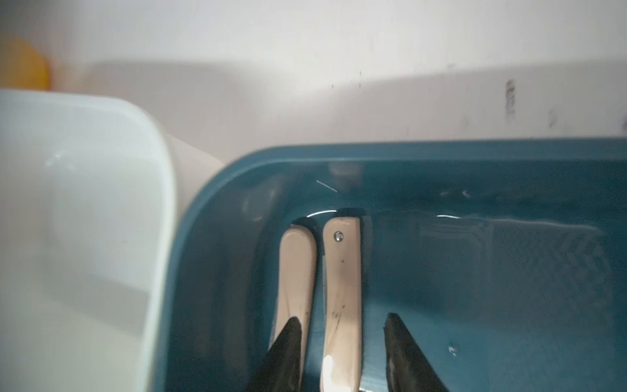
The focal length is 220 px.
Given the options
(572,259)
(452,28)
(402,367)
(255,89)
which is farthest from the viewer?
(255,89)

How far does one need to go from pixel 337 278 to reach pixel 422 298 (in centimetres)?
4.6

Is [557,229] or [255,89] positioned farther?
[255,89]

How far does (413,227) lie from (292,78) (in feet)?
0.392

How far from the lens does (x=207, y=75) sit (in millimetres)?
167

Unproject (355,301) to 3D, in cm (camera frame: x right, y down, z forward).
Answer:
(1.9, 5.1, 12.0)

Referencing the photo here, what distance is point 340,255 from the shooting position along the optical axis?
0.124m

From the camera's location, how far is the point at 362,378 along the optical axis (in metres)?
0.124

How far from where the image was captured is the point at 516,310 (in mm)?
108

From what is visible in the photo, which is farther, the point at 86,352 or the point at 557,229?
the point at 86,352

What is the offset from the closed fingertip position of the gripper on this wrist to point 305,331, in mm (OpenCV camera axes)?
(-14, 18, 29)

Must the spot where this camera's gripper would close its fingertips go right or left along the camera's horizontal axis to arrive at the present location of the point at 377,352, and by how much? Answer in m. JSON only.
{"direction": "right", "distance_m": 0.027}

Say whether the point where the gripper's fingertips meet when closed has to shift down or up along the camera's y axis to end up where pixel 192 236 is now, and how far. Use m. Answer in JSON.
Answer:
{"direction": "up", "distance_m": 0.038}

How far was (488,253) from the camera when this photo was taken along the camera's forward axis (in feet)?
0.370

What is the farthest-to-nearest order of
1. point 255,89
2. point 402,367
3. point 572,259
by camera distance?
1. point 255,89
2. point 572,259
3. point 402,367

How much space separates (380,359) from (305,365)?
4.3 cm

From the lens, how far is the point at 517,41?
12.0 cm

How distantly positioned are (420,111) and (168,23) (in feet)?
0.699

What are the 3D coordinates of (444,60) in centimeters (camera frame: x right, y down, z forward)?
(7.3, -7.7, 12.8)

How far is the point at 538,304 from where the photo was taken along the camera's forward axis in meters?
0.105

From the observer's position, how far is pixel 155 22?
0.187m

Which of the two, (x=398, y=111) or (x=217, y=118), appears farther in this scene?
(x=217, y=118)

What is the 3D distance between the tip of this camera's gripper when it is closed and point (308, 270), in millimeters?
35

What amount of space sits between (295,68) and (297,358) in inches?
6.19

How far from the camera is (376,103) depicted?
136mm

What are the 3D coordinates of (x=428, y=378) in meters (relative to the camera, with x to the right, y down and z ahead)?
(0.030, 0.045, 0.060)
